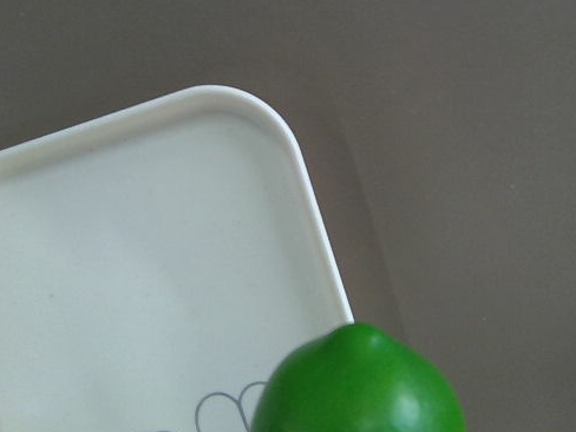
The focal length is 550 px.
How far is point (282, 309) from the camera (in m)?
0.218
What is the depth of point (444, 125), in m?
0.204
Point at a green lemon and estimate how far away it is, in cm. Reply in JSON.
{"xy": [352, 394], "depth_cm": 12.4}
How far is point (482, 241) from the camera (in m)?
0.209
